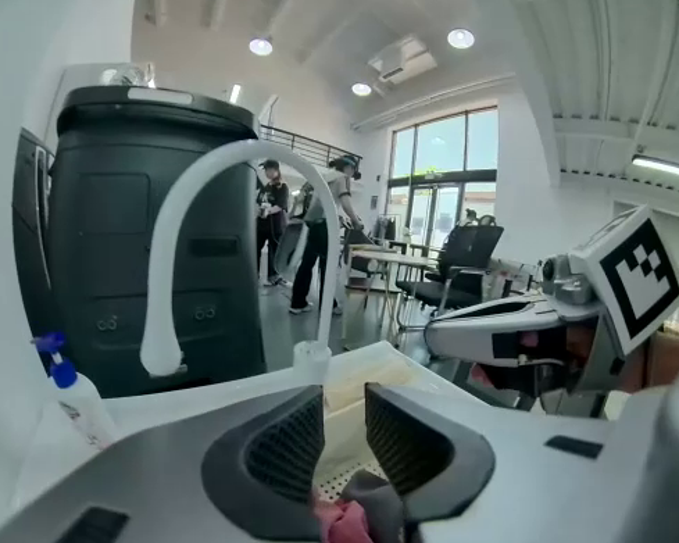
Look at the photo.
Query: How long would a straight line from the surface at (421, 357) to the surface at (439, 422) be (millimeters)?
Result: 1471
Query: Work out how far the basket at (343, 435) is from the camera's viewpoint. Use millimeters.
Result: 290
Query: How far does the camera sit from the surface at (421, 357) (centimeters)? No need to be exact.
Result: 133
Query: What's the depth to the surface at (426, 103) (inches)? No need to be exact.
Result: 164
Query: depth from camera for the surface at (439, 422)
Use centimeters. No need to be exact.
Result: 6
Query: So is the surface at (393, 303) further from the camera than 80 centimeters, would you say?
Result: yes
